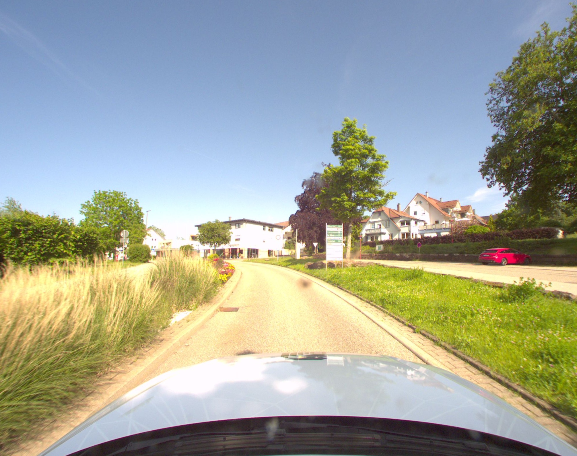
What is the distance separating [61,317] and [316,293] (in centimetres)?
767

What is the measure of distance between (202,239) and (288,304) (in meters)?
53.4

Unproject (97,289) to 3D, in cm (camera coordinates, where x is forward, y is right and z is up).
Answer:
(356, -240, -78)

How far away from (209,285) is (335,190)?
52.4 feet

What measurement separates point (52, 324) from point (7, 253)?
1449 cm

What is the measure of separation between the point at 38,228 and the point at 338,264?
14.9 m

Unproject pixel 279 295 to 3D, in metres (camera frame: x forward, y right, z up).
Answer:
(9.18, -0.30, -2.22)

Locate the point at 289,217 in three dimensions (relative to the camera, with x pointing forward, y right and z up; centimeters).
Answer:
(5755, 34, 208)

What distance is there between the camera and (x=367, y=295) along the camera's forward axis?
7859 millimetres

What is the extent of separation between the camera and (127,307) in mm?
3669

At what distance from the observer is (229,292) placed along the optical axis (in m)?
9.30

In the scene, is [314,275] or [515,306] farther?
[314,275]

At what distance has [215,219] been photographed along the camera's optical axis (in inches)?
2370

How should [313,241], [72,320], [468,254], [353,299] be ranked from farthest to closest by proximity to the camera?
[313,241]
[468,254]
[353,299]
[72,320]

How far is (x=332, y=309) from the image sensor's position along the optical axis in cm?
684

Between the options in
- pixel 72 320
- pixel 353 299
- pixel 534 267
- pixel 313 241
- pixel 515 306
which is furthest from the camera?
pixel 313 241

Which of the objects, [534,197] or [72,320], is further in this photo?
[534,197]

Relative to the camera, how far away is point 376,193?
1833 cm

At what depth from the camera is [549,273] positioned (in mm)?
14690

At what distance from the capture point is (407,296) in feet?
21.4

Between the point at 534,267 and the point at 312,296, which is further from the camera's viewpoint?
the point at 534,267

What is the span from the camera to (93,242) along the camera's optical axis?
1938cm

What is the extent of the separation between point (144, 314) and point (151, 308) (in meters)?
0.12
